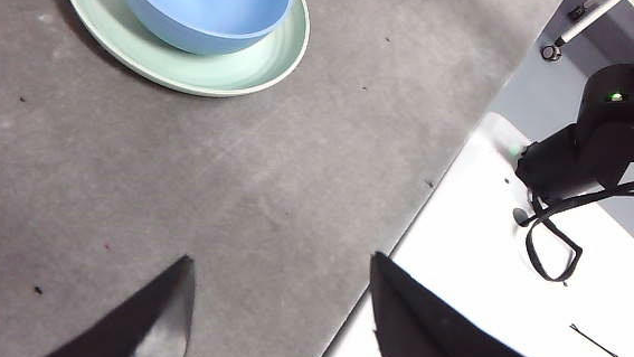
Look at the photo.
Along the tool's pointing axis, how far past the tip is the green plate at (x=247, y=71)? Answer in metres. About 0.308 m, forward only.
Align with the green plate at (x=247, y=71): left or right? Going by the photo, left.
